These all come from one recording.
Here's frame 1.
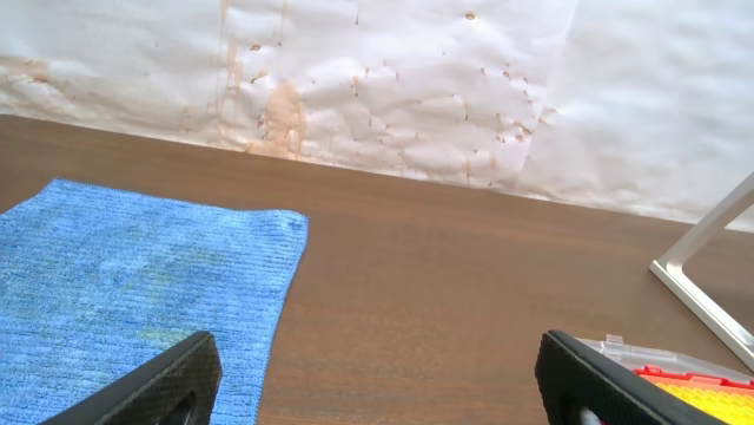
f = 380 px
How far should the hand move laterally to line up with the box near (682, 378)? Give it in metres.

right 0.205

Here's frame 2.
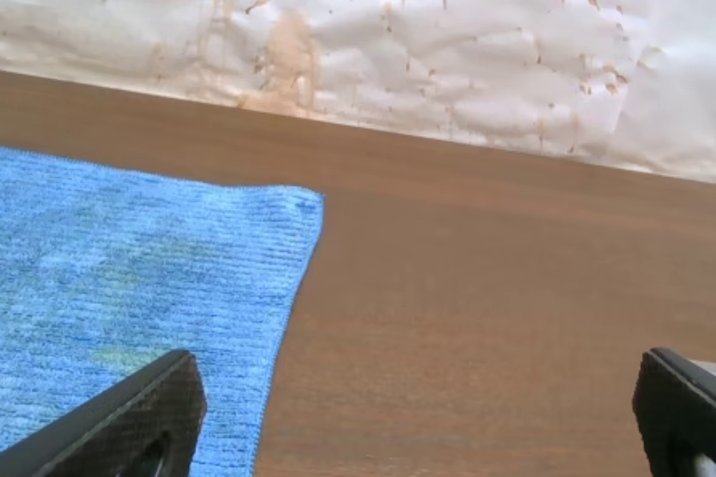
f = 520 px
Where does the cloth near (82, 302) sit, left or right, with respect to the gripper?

left

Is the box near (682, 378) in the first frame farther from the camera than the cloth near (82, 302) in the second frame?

no

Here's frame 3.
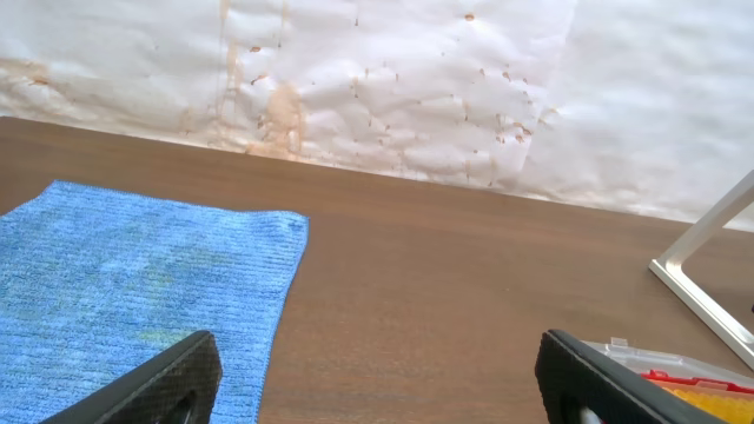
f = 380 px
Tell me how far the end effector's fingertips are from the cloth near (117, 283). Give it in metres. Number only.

0.317

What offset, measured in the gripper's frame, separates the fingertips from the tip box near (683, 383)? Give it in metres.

right 0.206 / down 0.144 / forward 0.121

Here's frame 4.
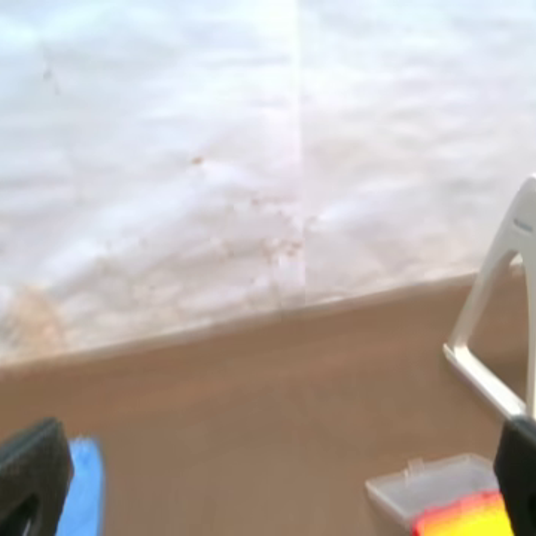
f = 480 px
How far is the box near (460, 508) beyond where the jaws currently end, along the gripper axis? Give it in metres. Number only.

0.203

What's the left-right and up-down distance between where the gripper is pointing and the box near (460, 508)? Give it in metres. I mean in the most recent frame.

right 0.143 / down 0.277

